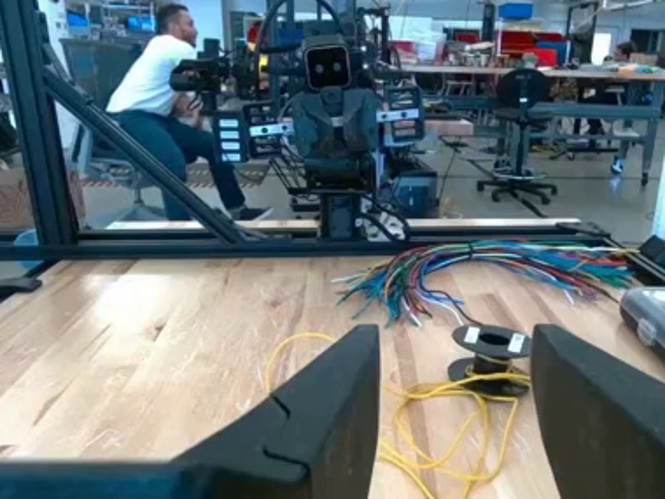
Who is nearer to the camera, the surface at x=258, y=342 or the surface at x=601, y=209?
surface at x=258, y=342

Who is nearer to the camera, the surface at x=664, y=9 or the surface at x=182, y=309?
surface at x=182, y=309

Who is nearer to the camera, the surface at x=76, y=288 or the surface at x=525, y=39?
surface at x=76, y=288

distance from the surface at x=76, y=288 to the surface at x=182, y=309? Answer in metres. Digits only.
0.15

Taking depth into account, what's the distance between the surface at x=258, y=342 and the surface at x=601, y=209? Answer in metres. Digits only.
3.57

Depth of the surface at x=412, y=202 from the viewer? Answer in metres. Digits only.
2.41

